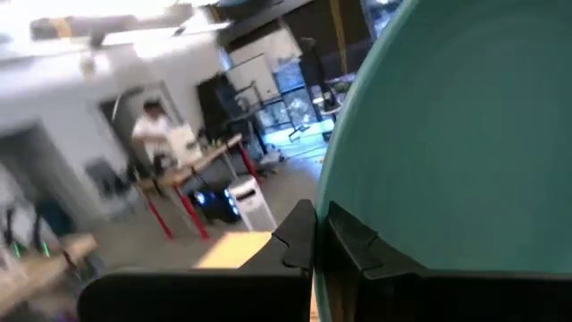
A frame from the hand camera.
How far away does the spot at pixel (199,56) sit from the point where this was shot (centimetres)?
429.1
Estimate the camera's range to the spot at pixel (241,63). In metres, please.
4.451
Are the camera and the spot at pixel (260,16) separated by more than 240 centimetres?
Yes
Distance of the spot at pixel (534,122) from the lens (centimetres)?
14.7
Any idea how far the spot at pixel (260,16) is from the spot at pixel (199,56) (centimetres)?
107.7
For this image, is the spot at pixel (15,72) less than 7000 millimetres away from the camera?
Yes
